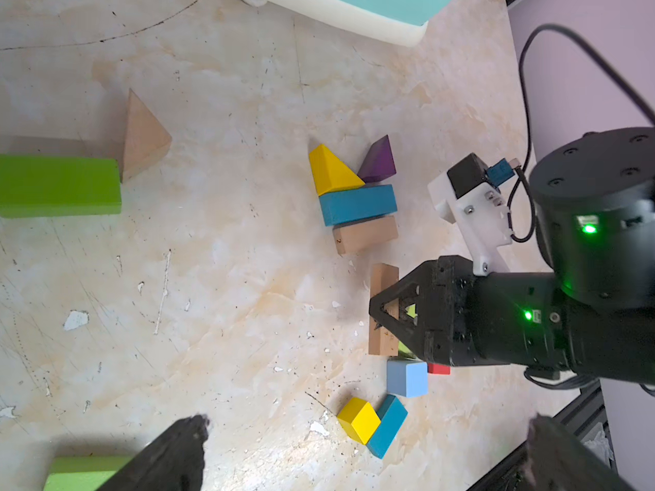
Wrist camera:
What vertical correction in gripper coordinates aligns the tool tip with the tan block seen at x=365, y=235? Down: 6.7 cm.
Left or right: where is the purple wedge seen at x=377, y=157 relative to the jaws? Right.
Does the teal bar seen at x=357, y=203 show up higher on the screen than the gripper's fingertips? Yes.
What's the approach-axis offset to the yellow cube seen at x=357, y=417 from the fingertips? Approximately 14.8 cm.
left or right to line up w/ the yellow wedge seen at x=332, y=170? Left.
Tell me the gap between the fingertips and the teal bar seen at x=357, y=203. Approximately 27.7 cm.
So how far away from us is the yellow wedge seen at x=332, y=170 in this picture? Approximately 32.8 cm.
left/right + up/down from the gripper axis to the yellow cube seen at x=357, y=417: Left: 0.2 cm, then down: 18.2 cm.
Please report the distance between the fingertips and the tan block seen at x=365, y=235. Approximately 27.0 cm.
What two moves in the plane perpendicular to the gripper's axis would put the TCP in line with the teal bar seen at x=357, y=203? Left: 0.2 cm, then down: 3.8 cm.
